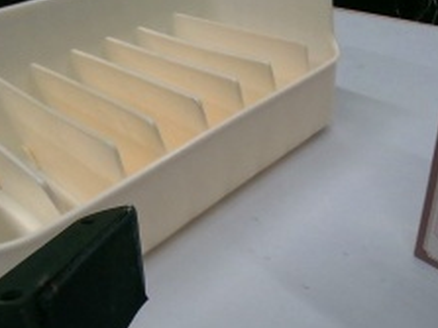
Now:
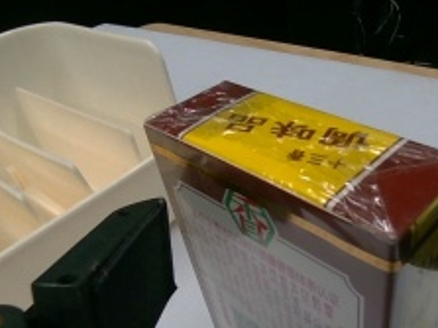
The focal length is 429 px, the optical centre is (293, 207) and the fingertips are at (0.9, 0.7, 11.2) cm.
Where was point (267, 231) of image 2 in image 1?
out of view
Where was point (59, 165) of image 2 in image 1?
[254, 63]
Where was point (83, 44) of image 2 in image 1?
out of view
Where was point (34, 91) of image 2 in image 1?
[195, 16]
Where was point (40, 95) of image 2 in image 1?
[203, 19]
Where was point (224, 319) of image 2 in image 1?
out of view
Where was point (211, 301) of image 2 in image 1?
out of view
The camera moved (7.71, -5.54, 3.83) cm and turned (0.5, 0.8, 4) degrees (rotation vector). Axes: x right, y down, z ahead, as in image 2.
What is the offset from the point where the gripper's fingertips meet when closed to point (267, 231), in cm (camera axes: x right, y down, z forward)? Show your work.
Same point in image 1: out of view, so can't triangulate
Depth by eye ≈ 7.8 cm
Right of the camera = (x − centre x) × depth ÷ focal length = (267 − 293) × 7.8 ÷ 429 = -0.5 cm
Down from the camera = (y − centre y) × depth ÷ focal length = (231 − 207) × 7.8 ÷ 429 = 0.4 cm
Offset = (right, down, depth) − fingertips = (-0.5, 0.4, 7.8) − (0.9, 0.7, 11.2) = (-1.4, -0.3, -3.4) cm
If I closed now, would that point be between the fingertips? maybe
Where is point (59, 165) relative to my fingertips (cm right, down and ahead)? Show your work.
Same point in image 1: (254, 63)
Lens distortion: small
Without the rotation = (254, 63) rotated by (-0.5, -0.8, -4) degrees = (238, 70)
Parallax in x = 238 − 59 = 179 px
Pixels from centre = 238 − 293 = -55 px
Depth = (focal length × move right − pixels from centre × move ahead) ÷ parallax = (429 × 7.71 − (-55) × 3.83) ÷ 179 = (3307.59 − (-210.65)) ÷ 179 = 3518.24 ÷ 179 = 19.7 cm
Right of the camera = (x − centre x) × depth ÷ focal length = (59 − 293) × 19.7 ÷ 429 = -10.7 cm
Down from the camera = (y − centre y) × depth ÷ focal length = (165 − 207) × 19.7 ÷ 429 = -1.9 cm
Offset = (right, down, depth) − fingertips = (-10.7, -1.9, 19.7) − (0.9, 0.7, 11.2) = (-11.6, -2.6, 8.5) cm
If I closed now, would that point be between the fingertips? no
